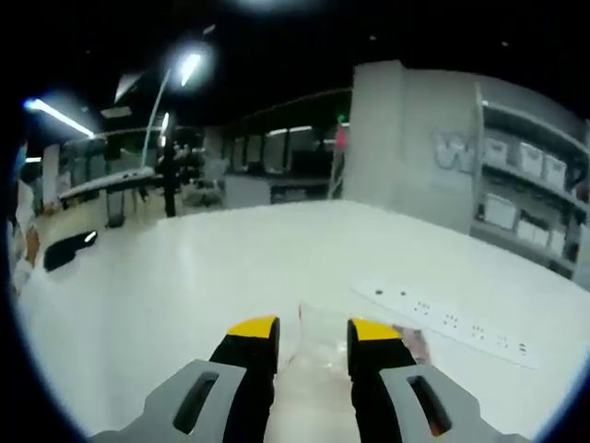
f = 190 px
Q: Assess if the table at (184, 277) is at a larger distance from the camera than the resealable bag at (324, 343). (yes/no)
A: yes
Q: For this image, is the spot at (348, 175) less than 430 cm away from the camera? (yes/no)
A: yes
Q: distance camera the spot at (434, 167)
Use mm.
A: 1954
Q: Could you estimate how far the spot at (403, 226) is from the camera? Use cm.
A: 58
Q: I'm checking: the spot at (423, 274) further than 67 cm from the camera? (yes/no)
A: no
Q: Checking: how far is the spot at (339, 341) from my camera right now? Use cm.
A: 16
